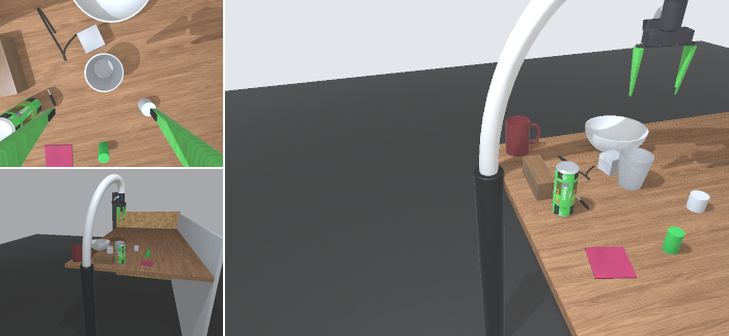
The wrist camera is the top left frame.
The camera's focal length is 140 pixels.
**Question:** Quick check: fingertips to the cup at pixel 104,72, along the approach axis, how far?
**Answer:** approx. 25.8 centimeters

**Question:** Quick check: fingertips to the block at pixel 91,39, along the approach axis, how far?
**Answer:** approx. 21.5 centimeters

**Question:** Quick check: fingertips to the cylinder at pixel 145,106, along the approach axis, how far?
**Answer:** approx. 22.2 centimeters

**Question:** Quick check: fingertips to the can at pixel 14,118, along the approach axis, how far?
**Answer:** approx. 13.9 centimeters

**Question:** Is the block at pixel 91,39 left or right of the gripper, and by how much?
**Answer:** left by 2.8 centimeters

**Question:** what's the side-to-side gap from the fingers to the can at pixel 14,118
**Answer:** left by 18.2 centimeters

